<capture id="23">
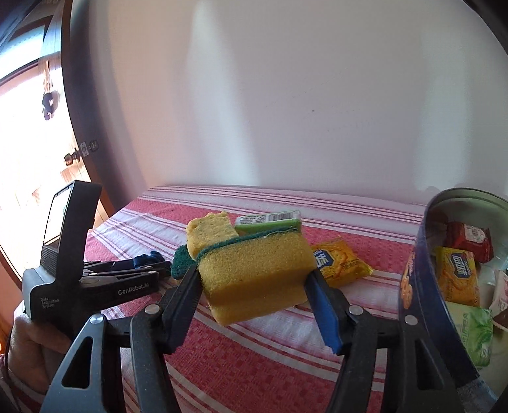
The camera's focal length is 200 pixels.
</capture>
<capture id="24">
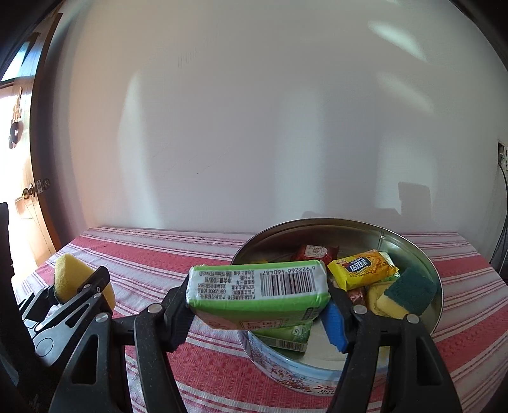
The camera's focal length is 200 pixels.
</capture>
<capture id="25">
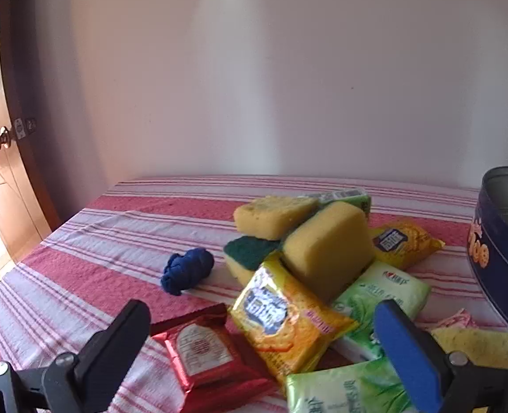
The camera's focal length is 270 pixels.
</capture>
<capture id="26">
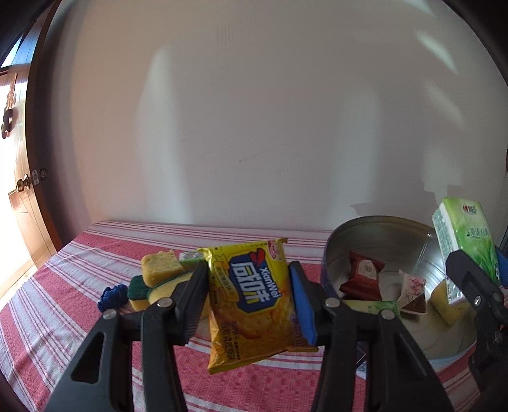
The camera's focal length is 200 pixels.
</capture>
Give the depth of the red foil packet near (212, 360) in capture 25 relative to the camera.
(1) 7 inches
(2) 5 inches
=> (2) 5 inches
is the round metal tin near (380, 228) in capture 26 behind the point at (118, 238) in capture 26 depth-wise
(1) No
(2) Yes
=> (1) No
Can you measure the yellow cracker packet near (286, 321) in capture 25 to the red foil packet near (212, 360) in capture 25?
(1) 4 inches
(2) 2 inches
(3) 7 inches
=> (2) 2 inches
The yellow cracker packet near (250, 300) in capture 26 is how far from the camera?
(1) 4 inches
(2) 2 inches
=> (1) 4 inches
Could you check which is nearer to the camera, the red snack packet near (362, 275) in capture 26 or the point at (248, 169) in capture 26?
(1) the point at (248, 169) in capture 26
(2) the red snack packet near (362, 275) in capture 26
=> (2) the red snack packet near (362, 275) in capture 26
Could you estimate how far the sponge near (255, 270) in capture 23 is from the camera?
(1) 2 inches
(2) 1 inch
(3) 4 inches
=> (3) 4 inches
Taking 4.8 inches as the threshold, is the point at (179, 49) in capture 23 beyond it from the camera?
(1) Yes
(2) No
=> (1) Yes
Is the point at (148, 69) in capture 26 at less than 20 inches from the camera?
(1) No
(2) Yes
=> (2) Yes
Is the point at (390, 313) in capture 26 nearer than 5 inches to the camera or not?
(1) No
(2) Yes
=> (2) Yes
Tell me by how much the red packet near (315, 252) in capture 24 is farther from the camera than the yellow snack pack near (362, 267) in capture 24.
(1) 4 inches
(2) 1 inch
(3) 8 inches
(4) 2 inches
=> (4) 2 inches
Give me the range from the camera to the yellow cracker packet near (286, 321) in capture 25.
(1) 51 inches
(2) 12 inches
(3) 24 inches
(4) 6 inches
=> (4) 6 inches
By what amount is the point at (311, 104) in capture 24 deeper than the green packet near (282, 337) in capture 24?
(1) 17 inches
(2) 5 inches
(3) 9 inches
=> (2) 5 inches
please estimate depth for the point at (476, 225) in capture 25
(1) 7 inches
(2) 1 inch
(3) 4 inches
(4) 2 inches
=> (1) 7 inches
